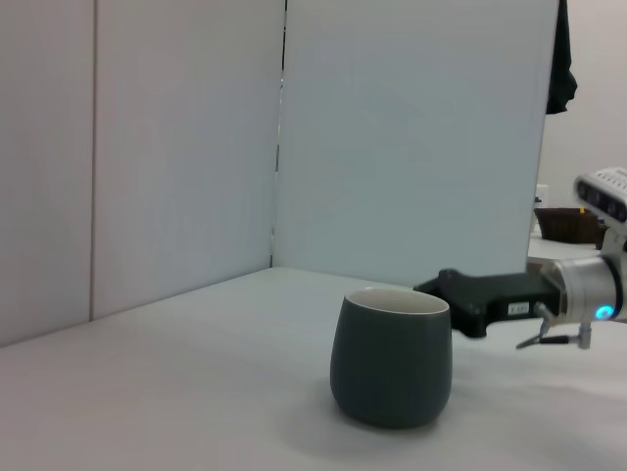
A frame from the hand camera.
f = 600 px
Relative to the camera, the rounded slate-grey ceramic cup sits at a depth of 16.9 in.
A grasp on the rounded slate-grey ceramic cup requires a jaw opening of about 3.5 in.
